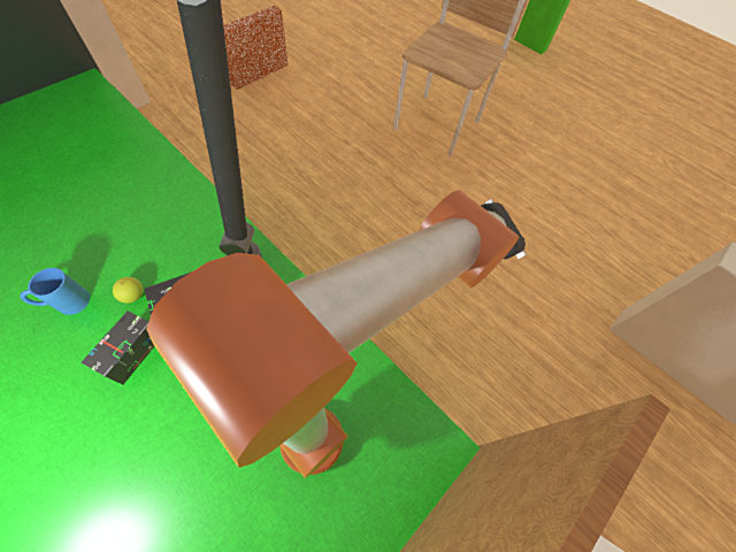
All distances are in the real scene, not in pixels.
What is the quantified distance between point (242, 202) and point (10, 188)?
2.673 feet

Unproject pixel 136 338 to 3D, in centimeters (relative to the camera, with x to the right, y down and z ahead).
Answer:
(-50.2, 13.6, 82.0)

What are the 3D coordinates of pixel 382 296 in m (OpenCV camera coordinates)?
(0.013, 0.018, 0.333)

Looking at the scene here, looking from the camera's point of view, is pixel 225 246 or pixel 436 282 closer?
pixel 436 282

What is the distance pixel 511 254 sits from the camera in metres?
0.645

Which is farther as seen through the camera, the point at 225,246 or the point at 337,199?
the point at 337,199

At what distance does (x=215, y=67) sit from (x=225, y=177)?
0.221m

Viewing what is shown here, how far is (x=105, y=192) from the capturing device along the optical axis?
1.099 metres

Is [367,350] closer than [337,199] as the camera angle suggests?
Yes

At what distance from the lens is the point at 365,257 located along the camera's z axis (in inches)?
14.33

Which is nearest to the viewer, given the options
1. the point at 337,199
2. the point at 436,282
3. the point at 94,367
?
the point at 436,282

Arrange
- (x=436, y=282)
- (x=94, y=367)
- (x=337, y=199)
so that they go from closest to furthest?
(x=436, y=282) → (x=94, y=367) → (x=337, y=199)

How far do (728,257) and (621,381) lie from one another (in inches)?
25.55

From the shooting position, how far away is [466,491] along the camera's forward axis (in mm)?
667

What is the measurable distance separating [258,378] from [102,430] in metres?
0.807

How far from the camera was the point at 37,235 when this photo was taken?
1015mm

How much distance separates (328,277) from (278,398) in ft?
0.400

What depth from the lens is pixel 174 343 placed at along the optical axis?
240 mm

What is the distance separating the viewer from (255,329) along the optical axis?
232 mm

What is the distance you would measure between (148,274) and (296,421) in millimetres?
890

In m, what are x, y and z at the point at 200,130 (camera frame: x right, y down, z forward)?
(-0.976, -0.848, 2.208)

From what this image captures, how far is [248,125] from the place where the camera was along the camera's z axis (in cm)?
225.3

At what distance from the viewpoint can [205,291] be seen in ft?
0.796
